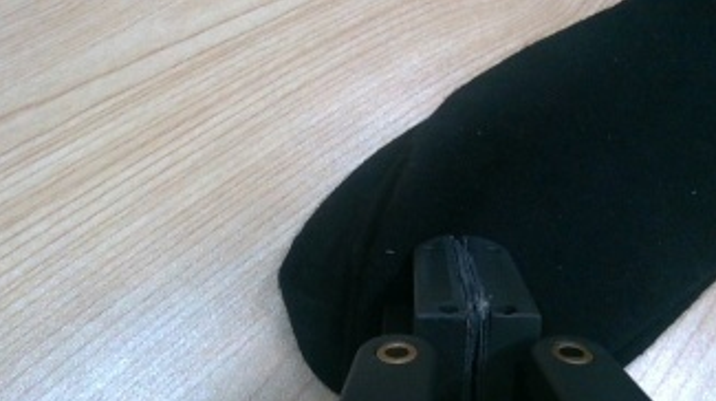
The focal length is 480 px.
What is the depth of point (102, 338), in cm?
10.5
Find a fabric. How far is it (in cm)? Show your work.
Pixel: (620, 155)
Edge pixels: (502, 62), (686, 305)
Size in pixels = sqrt((686 - 502)**2 + (305 - 62)**2) = 305 px
Physical size ~ 8.6 cm
Distance = focal length * physical size / size in pixels = 480 * 8.6 / 305 = 13.5 cm
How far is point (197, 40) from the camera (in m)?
0.141
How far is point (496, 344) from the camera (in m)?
0.076
